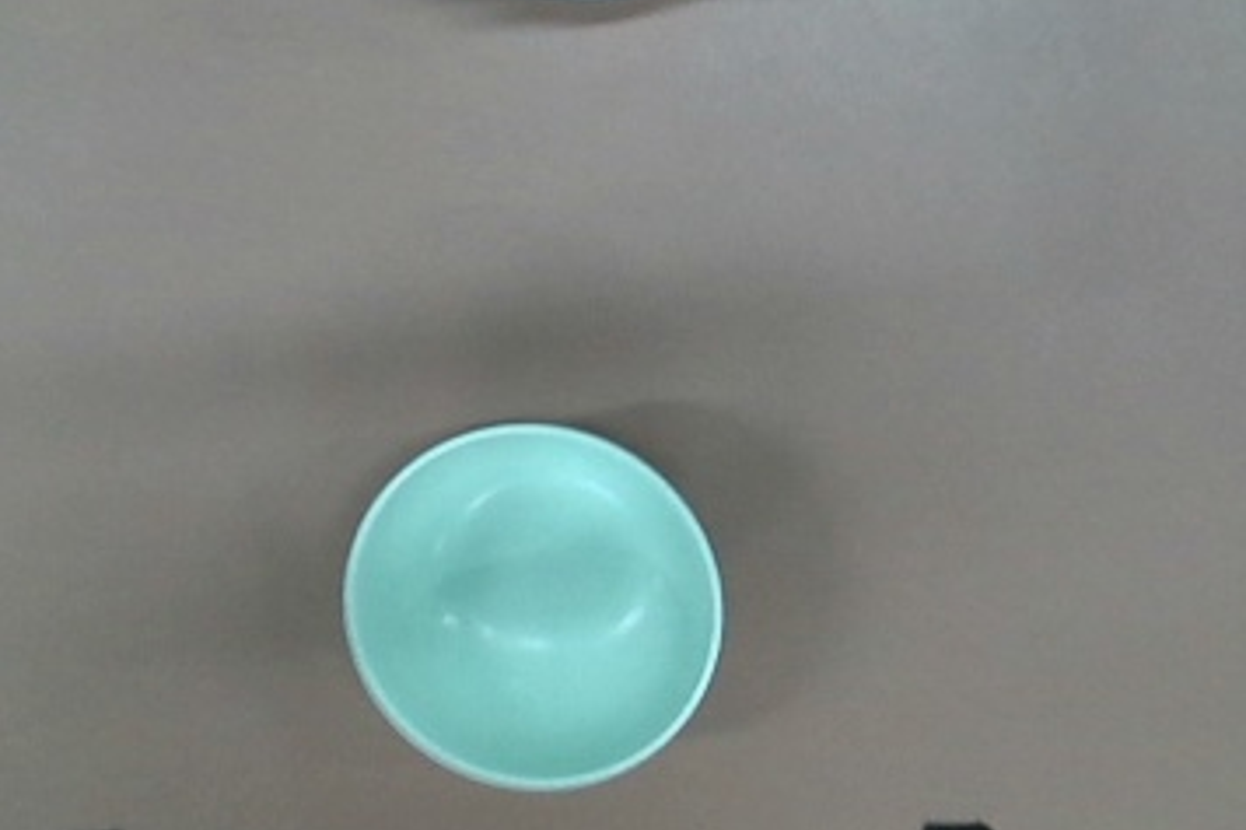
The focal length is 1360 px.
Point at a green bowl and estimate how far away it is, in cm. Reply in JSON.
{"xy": [533, 607], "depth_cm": 52.6}
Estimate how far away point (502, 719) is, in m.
0.514
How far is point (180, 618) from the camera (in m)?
0.548
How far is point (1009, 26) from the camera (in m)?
0.478
